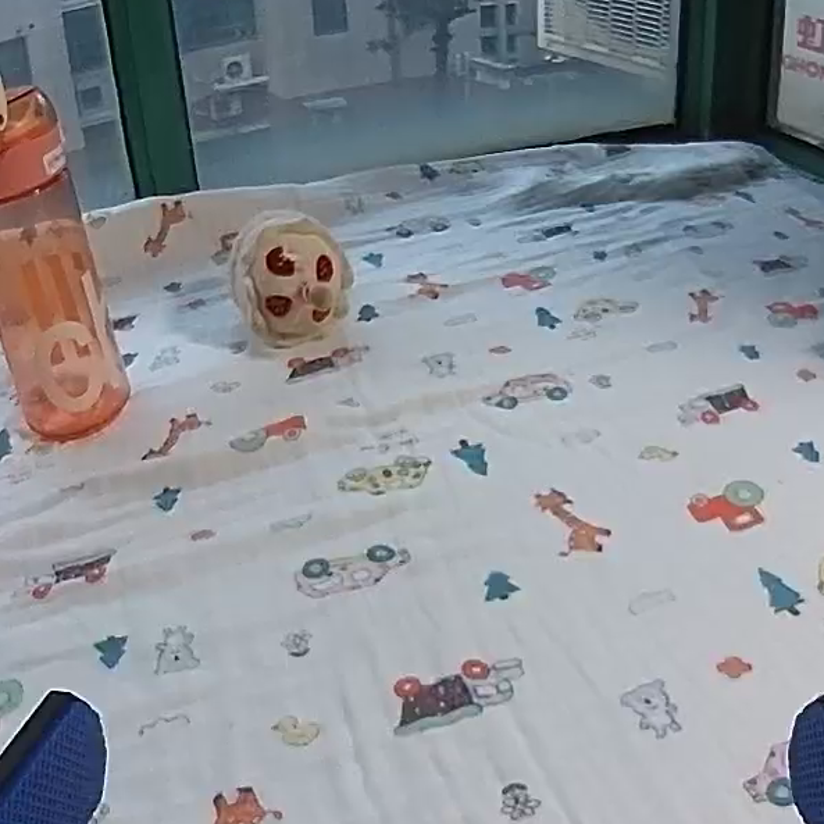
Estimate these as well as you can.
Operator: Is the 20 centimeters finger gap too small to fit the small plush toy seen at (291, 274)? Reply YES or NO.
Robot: NO.
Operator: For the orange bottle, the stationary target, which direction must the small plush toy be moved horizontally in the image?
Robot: left
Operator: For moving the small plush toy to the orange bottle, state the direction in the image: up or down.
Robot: up
